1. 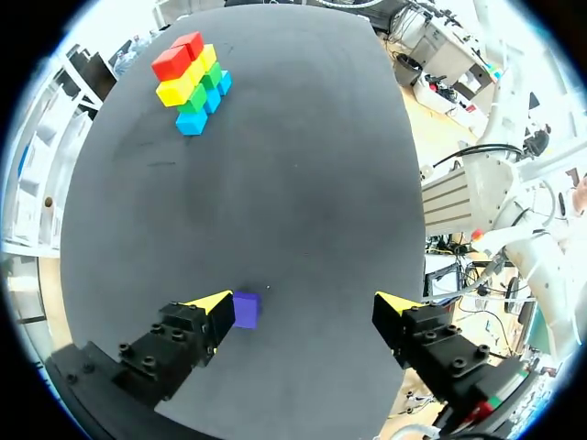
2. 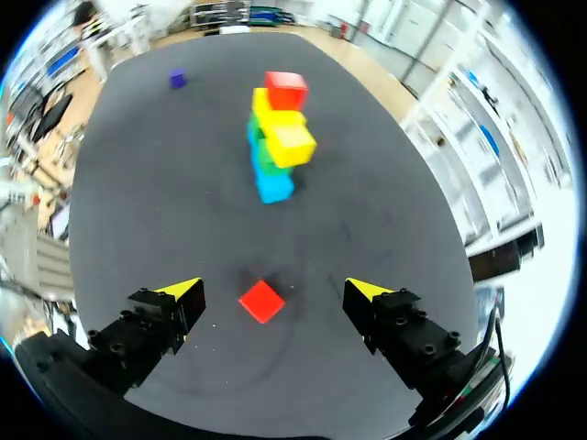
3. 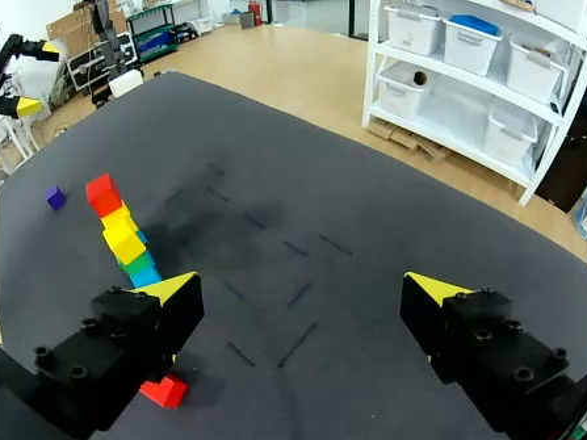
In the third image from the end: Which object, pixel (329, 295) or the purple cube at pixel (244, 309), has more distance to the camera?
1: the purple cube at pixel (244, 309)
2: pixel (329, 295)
2: pixel (329, 295)
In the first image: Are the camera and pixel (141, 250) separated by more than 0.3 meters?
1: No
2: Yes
1: No
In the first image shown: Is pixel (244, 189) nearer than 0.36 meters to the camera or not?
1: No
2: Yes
2: Yes
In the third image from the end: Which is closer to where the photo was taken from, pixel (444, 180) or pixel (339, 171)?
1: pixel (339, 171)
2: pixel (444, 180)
1: pixel (339, 171)
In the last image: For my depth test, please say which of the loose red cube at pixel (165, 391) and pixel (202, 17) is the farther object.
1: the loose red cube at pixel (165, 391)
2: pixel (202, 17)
2: pixel (202, 17)
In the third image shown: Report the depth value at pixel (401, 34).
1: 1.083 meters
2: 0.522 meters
1: 1.083 meters
